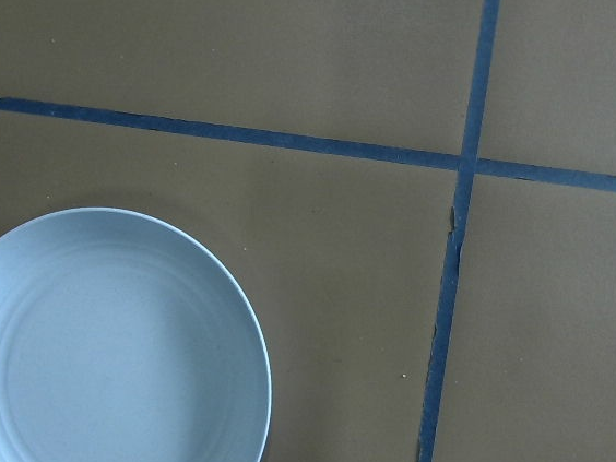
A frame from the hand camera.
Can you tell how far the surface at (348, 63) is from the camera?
About 338mm
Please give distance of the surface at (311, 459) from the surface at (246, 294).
About 115mm
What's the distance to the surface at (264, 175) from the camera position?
About 338mm
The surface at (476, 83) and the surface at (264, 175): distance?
About 150mm
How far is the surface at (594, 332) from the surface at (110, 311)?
About 310mm
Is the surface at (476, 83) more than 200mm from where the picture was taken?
Yes
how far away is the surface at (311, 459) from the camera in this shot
About 324mm
